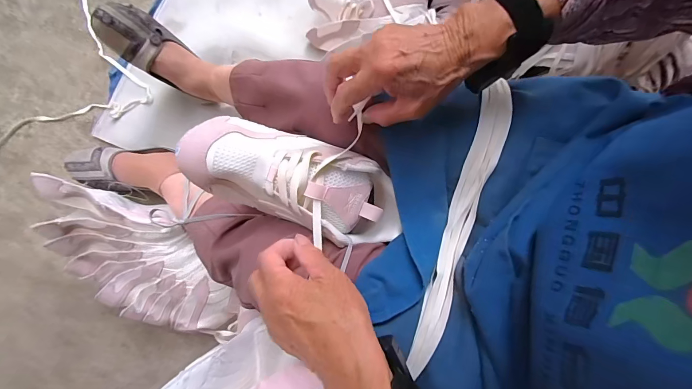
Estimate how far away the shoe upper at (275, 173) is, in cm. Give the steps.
Edges: (179, 139), (401, 229)
Real span ≈ 26.0 cm
Apparent span = √((401 − 179)² + (229 − 139)²) = 240 px
Focal length ≈ 340 px
Depth = focal length × real span ÷ apparent span = 340 × 26.0 ÷ 240 = 36.8 cm
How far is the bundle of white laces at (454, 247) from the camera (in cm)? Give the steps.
Edges: (503, 78), (415, 378)
Real span ≈ 32.3 cm
Apparent span = √((503 − 415)² + (378 − 78)²) = 313 px
Depth = focal length × real span ÷ apparent span = 340 × 32.3 ÷ 313 = 35.1 cm
